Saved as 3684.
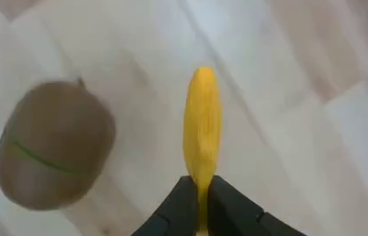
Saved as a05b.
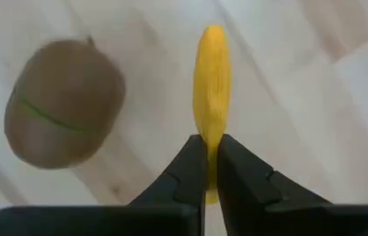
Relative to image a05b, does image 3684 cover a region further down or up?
Up.
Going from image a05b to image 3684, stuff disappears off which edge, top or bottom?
Bottom.
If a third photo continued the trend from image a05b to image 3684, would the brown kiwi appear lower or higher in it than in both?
Lower.
